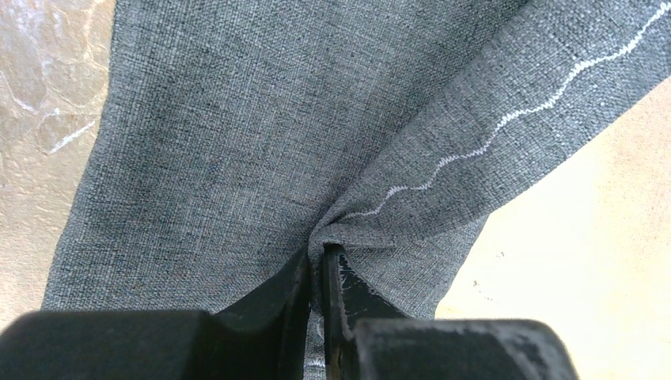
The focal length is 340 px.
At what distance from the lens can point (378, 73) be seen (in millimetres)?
133

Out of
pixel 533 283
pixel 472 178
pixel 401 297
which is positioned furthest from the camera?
pixel 533 283

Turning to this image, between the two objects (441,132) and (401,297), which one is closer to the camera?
(441,132)

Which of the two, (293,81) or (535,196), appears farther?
(535,196)

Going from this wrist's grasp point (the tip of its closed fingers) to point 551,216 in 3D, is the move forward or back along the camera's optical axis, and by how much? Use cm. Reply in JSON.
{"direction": "forward", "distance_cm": 2.8}

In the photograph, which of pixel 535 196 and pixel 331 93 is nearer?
pixel 331 93

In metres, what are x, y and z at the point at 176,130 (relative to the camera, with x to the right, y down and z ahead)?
(-0.060, -0.023, 0.123)

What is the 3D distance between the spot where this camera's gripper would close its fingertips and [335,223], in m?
0.02

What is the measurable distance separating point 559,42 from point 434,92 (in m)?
0.04

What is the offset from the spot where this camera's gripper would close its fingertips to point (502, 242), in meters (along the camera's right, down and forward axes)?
(0.091, 0.000, 0.025)

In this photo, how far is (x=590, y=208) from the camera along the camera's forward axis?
18.0cm

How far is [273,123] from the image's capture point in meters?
0.13

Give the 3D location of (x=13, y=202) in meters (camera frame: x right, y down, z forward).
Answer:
(-0.121, 0.003, 0.125)

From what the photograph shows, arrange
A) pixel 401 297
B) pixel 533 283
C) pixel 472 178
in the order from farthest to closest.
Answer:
pixel 533 283, pixel 401 297, pixel 472 178

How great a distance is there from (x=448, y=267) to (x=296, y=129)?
9.1 cm

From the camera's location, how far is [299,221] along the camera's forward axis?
5.58 inches

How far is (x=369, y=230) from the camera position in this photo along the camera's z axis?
0.14 meters

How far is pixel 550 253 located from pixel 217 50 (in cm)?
18.8

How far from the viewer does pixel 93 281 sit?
12.4 centimetres

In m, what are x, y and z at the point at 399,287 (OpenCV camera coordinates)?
(0.026, 0.041, 0.149)

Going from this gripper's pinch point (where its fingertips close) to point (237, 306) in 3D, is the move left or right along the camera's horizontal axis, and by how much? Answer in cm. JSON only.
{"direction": "left", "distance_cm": 1.8}

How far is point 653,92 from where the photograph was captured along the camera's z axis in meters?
0.17

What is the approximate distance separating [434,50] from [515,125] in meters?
0.05

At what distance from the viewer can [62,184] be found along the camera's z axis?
126 mm

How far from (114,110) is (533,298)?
0.22 meters

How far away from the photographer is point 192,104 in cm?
12.2

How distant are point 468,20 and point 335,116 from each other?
0.07 metres
